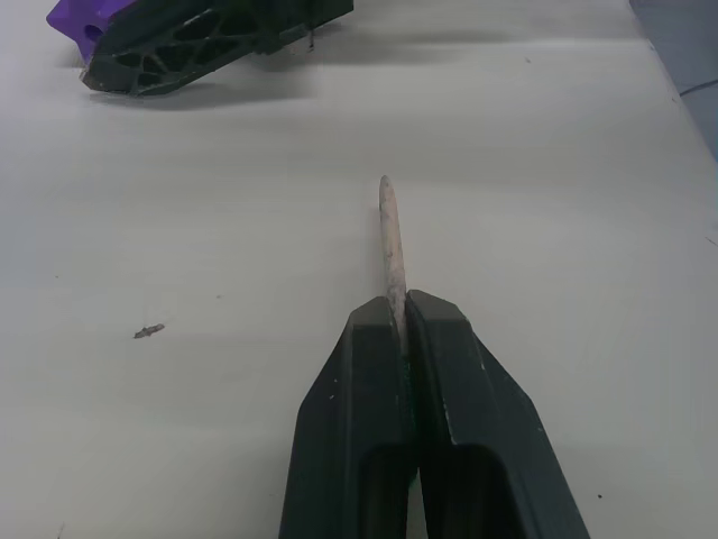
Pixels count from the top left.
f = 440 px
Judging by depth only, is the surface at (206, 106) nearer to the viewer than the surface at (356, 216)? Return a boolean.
False
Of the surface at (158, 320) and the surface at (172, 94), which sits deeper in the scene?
The surface at (172, 94)
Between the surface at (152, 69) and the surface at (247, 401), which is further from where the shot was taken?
The surface at (152, 69)
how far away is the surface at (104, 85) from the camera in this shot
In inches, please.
Around 6.1in
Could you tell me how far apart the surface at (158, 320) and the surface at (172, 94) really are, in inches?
Around 3.8in
